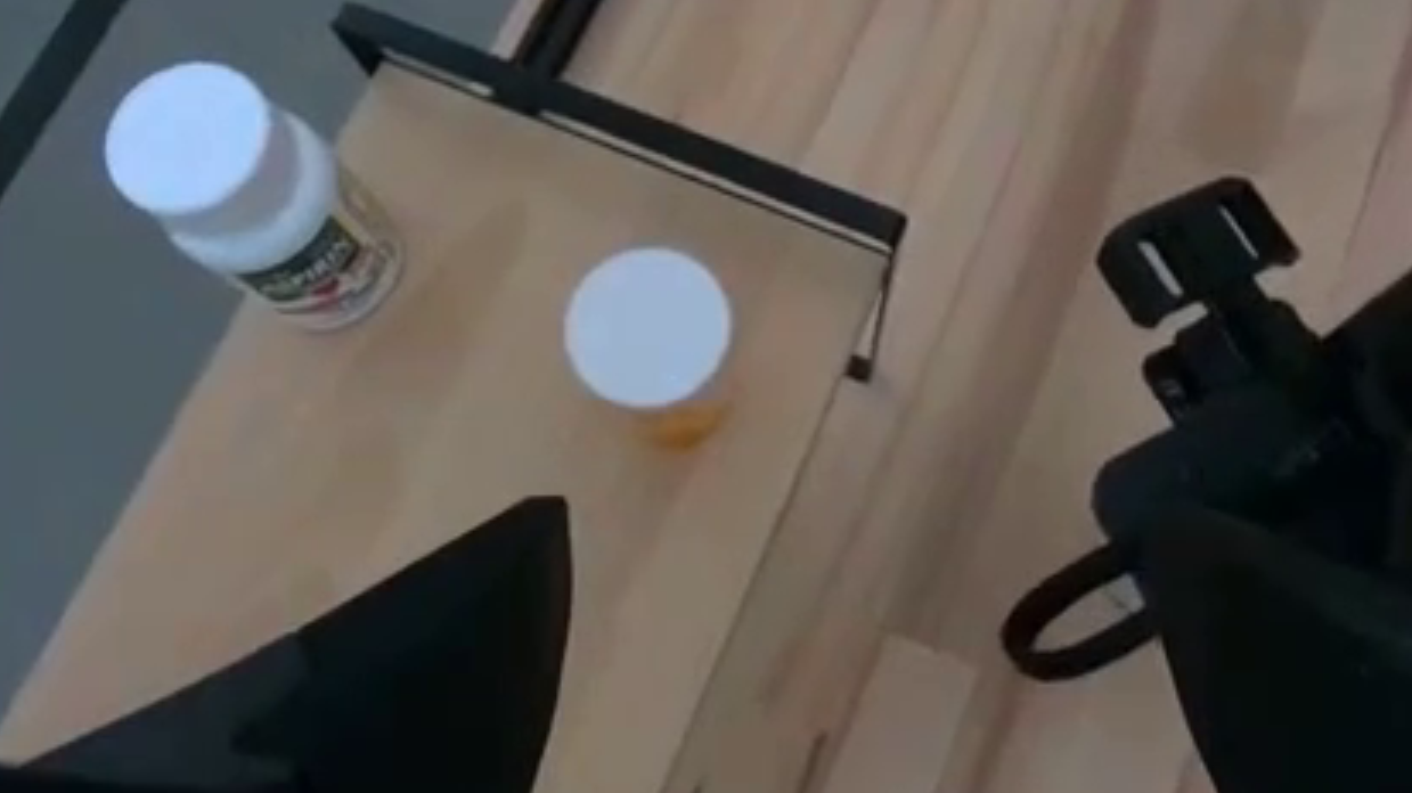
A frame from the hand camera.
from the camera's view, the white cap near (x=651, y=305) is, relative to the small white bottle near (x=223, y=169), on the right.
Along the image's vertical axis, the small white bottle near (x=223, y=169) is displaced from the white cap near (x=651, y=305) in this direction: up.
